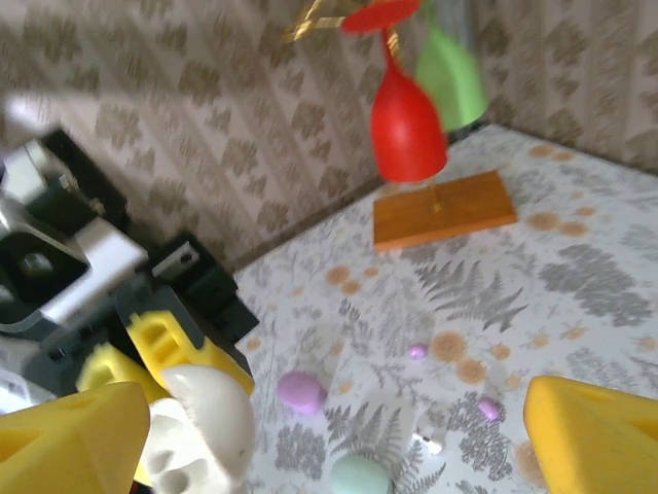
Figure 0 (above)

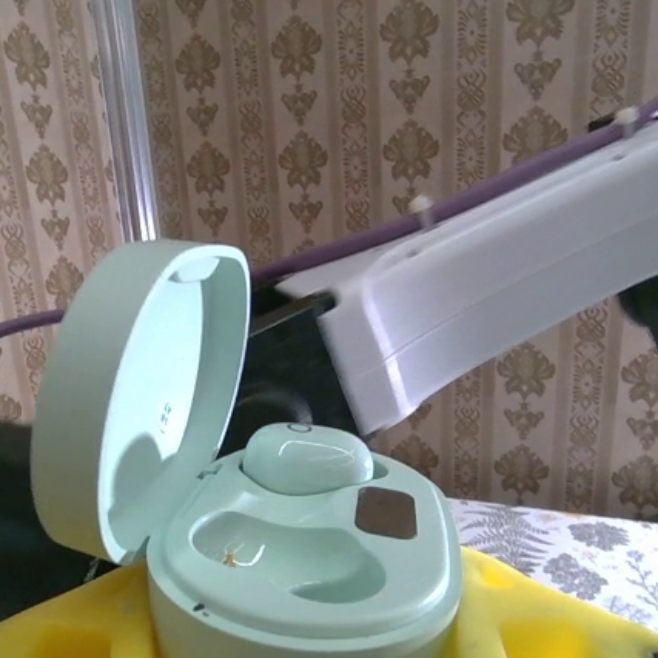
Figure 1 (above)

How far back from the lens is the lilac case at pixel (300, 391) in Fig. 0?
46.3 cm
